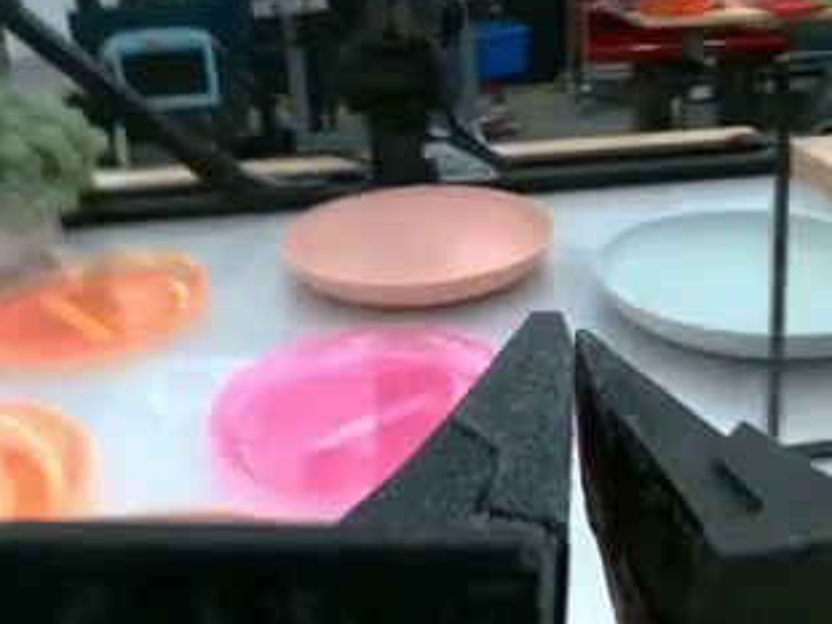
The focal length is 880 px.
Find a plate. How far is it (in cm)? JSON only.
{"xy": [410, 245], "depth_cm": 65.3}
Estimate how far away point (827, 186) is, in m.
0.323
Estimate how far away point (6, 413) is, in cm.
44.0
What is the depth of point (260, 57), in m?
2.914
